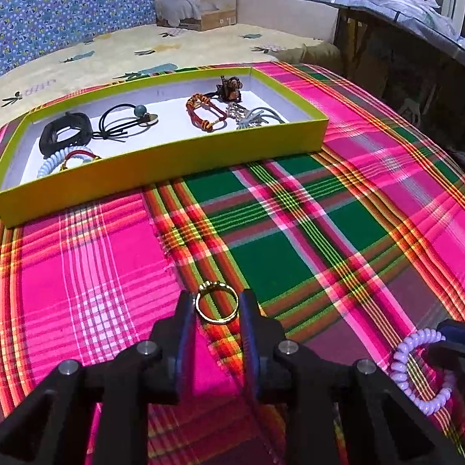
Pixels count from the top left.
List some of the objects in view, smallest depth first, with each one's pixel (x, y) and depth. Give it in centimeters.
1. light blue spiral hair tie: [49, 164], 18.9 cm
2. black hair tie: [49, 144], 19.8 cm
3. red beaded bracelet: [196, 101], 25.9 cm

